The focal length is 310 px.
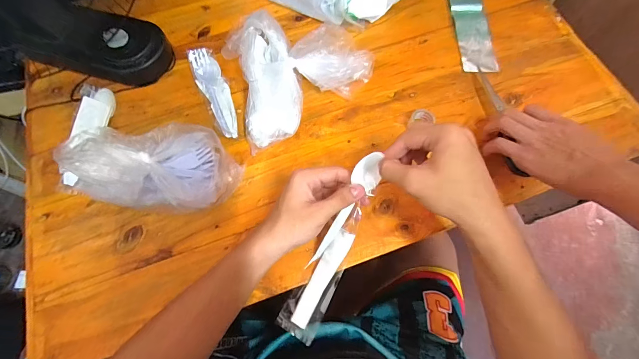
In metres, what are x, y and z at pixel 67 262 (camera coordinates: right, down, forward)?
(-0.321, 0.106, 0.386)

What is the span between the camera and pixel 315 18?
52.3 cm

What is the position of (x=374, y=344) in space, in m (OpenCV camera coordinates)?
(0.082, 0.248, 0.466)

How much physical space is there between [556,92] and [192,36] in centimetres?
58.5

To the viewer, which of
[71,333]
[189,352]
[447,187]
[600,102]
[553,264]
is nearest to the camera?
[447,187]

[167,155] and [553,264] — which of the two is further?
[553,264]

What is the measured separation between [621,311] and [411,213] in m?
1.124

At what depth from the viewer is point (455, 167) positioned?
0.273 metres

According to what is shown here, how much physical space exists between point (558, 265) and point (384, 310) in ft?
2.995

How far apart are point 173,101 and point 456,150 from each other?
421mm

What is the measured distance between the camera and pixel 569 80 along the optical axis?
482 millimetres

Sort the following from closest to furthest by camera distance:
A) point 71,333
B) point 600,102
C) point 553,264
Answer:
point 71,333, point 600,102, point 553,264

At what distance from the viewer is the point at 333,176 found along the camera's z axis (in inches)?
13.85

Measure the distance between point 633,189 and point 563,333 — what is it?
0.137 meters

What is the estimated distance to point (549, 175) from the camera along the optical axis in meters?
0.347

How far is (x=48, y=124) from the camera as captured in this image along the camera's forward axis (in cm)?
45.2

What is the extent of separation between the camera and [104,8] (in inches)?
17.36

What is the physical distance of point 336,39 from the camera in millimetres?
475

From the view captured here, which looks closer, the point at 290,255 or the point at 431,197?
the point at 431,197

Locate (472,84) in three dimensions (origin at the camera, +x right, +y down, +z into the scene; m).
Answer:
(0.234, -0.146, 0.477)

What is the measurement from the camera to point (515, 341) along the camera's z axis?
283mm

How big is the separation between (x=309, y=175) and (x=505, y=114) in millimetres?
268

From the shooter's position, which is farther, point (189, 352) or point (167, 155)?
point (167, 155)
